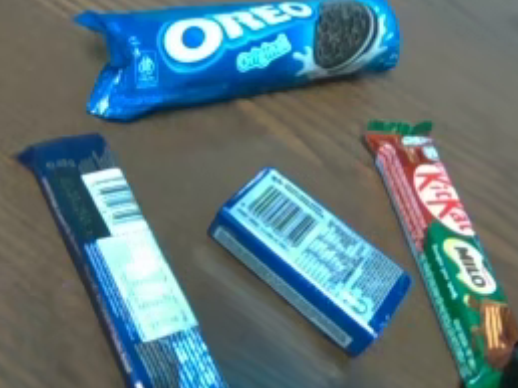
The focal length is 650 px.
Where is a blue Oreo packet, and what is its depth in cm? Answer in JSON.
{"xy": [211, 53], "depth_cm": 30.0}
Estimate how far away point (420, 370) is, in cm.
26.3
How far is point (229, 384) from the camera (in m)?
0.235
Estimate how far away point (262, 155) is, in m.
0.317
